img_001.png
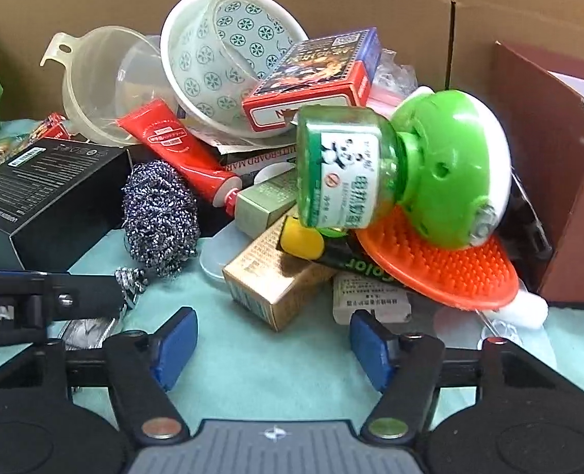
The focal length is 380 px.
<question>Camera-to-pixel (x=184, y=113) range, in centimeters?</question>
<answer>24.9 cm.</answer>
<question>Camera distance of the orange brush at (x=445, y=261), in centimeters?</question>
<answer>14.8 cm.</answer>
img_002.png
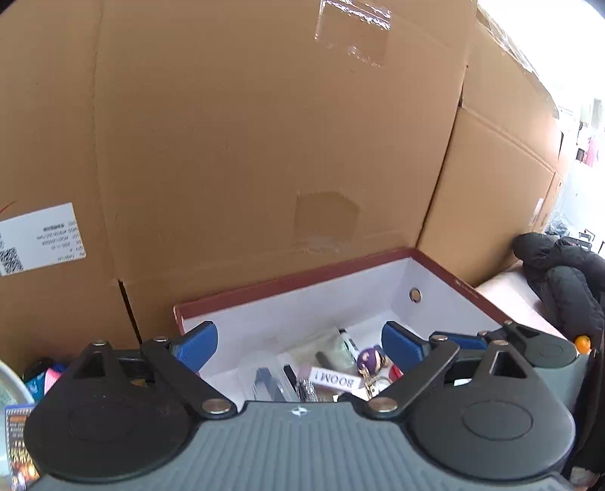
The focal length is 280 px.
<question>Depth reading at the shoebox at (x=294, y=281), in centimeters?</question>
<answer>26.6 cm.</answer>
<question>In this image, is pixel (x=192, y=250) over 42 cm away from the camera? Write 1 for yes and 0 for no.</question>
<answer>0</answer>
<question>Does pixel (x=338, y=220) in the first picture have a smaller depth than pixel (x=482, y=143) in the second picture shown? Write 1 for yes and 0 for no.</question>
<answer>1</answer>
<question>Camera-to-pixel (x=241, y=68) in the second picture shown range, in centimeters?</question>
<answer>14.0 cm.</answer>
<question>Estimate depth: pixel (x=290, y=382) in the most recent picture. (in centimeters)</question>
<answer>27.1 cm.</answer>
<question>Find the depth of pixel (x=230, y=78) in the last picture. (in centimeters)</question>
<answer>14.2 cm.</answer>
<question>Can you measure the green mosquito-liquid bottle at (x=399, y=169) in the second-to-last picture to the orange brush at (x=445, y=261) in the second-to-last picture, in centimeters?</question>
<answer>4.5 cm.</answer>
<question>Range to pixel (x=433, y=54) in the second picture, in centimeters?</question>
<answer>19.6 cm.</answer>
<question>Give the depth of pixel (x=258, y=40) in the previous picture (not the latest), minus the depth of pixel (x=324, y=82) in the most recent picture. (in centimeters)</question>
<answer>8.2 cm.</answer>
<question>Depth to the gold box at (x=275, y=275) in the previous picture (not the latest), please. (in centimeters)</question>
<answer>16.8 cm.</answer>
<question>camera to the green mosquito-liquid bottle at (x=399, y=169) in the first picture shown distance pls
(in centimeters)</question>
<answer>13.1 cm.</answer>
